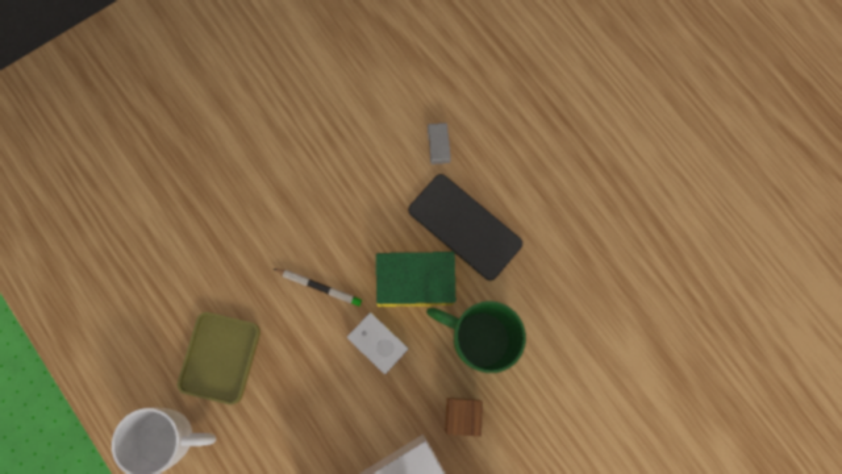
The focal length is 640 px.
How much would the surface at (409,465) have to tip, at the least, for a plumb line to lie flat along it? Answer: 90°
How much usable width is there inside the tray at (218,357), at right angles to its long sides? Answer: 70 mm
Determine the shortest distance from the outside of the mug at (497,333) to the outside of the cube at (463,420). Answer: 33 mm
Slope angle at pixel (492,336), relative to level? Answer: 0°
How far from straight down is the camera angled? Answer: 12°
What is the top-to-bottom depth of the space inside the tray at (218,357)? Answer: 8 mm
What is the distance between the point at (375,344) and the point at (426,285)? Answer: 93 mm
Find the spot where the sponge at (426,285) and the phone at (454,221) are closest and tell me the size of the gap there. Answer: 6 mm
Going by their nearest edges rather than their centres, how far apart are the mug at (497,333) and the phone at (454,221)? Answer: 37 mm
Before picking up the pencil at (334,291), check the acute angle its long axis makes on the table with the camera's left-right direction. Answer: 21°
